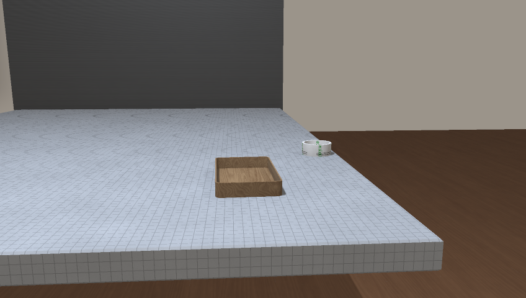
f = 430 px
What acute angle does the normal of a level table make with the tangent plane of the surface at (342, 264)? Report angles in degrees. 0
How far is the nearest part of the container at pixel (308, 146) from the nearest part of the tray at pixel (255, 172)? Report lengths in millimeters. 114
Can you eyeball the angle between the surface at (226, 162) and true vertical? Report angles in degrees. 0
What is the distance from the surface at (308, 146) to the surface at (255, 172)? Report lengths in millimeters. 152
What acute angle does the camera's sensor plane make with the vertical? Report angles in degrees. 11
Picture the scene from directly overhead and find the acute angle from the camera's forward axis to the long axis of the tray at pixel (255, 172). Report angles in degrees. 6
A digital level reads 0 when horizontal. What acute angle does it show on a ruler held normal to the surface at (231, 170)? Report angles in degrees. 88
